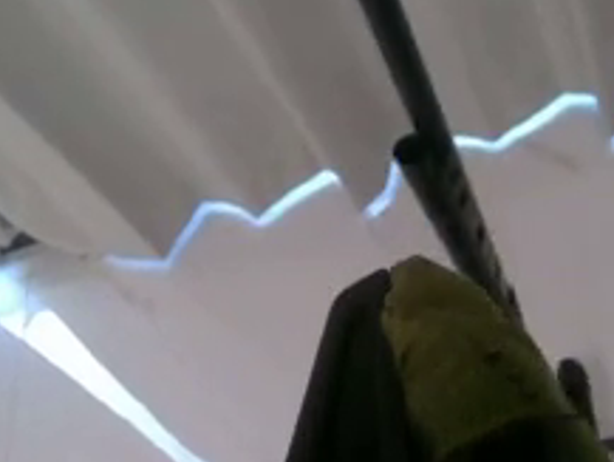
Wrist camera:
distance camera to the spot at pixel 77,299 (feet): 5.7
the spot at pixel 125,177 depth estimate (feet): 5.2
the spot at pixel 159,46 camera range (feet): 4.5
the spot at pixel 329,276 distance to camera (feet): 5.0
shallower of the spot at pixel 431,38 and the spot at pixel 256,270: spot at pixel 431,38
the spot at pixel 162,58 camera depth (feet): 4.6
